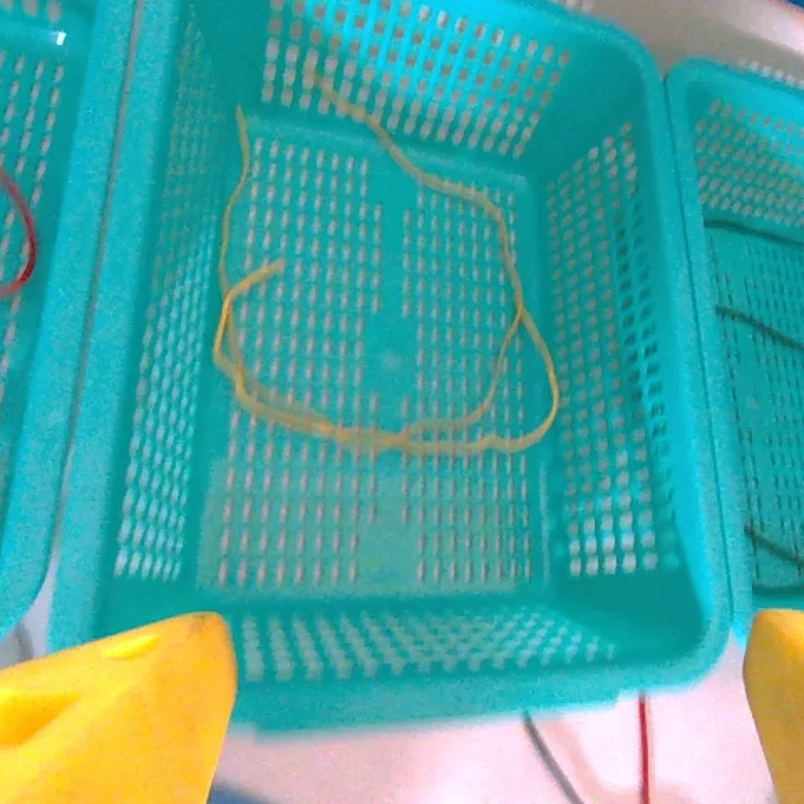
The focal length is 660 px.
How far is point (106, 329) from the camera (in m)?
0.229
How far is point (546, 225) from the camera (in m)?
0.430
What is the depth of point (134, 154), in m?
0.250
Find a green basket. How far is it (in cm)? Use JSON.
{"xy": [389, 585], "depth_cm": 34.0}
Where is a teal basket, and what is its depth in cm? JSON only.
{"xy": [20, 59], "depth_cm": 34.6}
